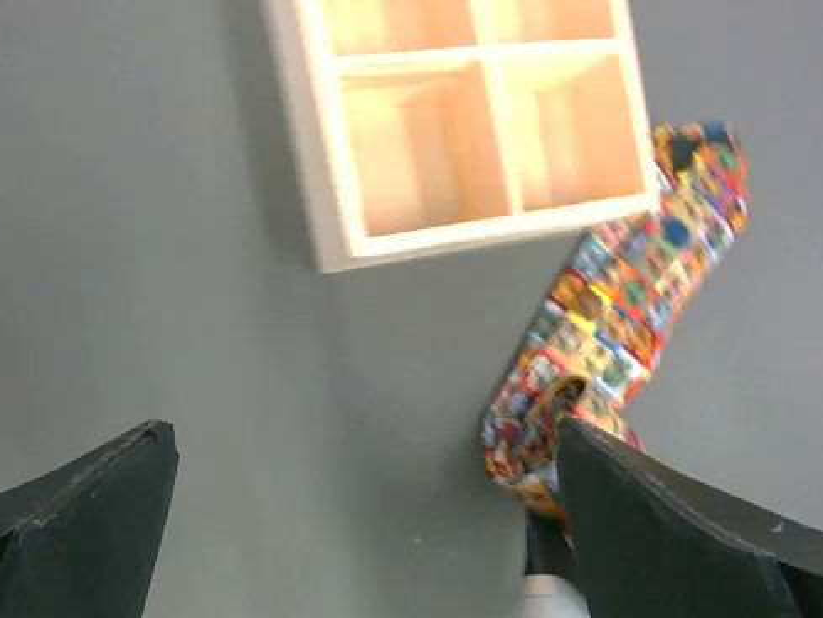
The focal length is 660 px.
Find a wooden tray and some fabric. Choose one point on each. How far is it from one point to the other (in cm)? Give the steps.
Wooden tray: pixel (463, 96), depth: about 30.8 cm
Fabric: pixel (603, 325), depth: about 35.3 cm
Gap across the image: about 13.4 cm
Depth gap = 35.3 - 30.8 = 4.5 cm
Total distance = sqrt(gap across the image^2 + depth gap^2) = sqrt(13.4^2 + 4.5^2) = 14.1 cm
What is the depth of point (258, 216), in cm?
30.8
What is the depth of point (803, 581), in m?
0.065
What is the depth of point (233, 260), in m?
0.304
